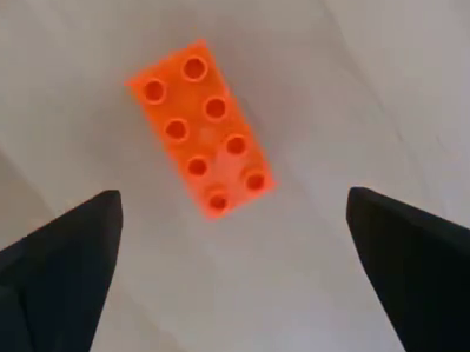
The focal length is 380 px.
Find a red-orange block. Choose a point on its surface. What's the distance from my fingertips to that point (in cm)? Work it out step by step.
Where the fingertips would meet: pixel (232, 208), depth ≈ 10.9 cm
Red-orange block: pixel (179, 88), depth ≈ 12.5 cm
Ahead = object depth − fingertip depth = 12.5 − 10.9 = 1.6 cm
Right of the fingertips ≈ -1.6 cm
Down from the fingertips ≈ -3.7 cm
Total distance = √(ahead² + right² + down²) = √(1.6² + (-1.6)² + (-3.7)²) = 4.3 cm
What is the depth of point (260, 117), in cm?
16.2
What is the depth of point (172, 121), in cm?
12.6
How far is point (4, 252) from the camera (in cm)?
6.8
